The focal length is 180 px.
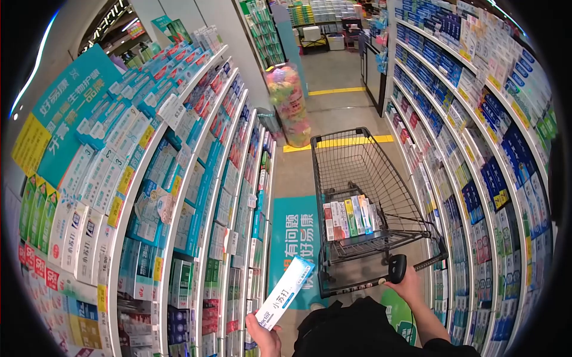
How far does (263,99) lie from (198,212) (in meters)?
1.33

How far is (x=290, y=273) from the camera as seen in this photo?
1.344ft

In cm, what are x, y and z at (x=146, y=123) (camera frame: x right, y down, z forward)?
(-50.8, -20.6, 50.8)

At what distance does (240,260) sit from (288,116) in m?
1.33

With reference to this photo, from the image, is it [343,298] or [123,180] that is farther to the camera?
[343,298]

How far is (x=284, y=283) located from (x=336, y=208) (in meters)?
0.72

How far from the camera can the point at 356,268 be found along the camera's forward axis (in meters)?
1.29

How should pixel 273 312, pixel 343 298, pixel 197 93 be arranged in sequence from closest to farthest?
1. pixel 273 312
2. pixel 197 93
3. pixel 343 298

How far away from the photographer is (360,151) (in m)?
1.17

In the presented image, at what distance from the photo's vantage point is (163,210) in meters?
0.56

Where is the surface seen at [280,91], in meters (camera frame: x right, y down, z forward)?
(-0.034, -0.753, 1.445)

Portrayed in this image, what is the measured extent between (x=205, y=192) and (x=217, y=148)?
29.3 cm

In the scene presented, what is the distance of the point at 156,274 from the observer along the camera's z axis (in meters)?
0.47

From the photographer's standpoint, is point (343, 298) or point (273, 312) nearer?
point (273, 312)

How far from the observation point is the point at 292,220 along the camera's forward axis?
5.424ft

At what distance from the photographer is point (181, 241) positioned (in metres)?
0.66

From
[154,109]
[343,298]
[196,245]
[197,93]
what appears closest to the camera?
[154,109]

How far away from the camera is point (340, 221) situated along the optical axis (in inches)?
41.02

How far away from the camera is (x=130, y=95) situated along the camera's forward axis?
1.569 ft

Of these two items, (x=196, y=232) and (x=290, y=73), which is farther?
(x=290, y=73)

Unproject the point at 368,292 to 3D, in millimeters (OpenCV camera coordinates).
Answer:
(639, 864, 1097)

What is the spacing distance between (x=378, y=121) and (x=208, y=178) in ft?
6.90

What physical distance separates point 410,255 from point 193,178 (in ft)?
5.21
